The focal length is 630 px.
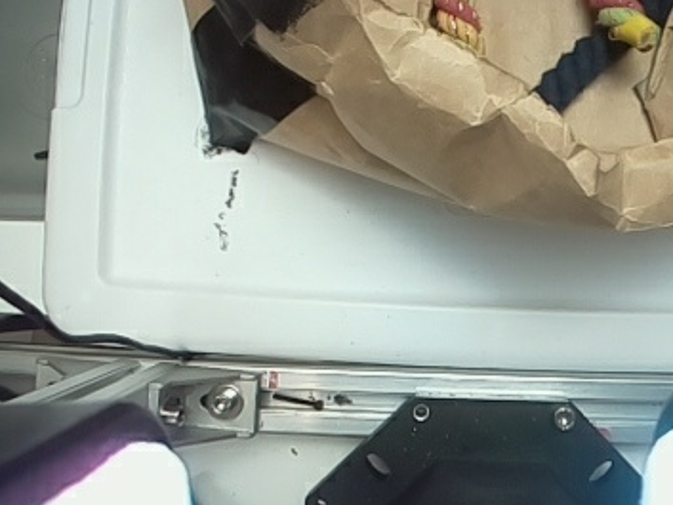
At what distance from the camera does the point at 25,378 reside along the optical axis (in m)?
0.33

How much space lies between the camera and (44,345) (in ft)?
1.06

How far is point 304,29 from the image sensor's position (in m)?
0.20

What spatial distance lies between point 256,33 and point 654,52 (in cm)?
18.3

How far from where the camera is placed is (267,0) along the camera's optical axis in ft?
0.65

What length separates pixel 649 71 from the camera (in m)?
0.27

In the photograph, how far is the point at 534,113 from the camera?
7.07 inches

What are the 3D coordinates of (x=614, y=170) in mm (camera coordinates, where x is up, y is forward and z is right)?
(25, 184, 85)

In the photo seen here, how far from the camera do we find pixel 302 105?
25.9 cm

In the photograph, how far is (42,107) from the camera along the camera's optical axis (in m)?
0.34

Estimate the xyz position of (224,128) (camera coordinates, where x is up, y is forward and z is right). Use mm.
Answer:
(58, 297, -53)
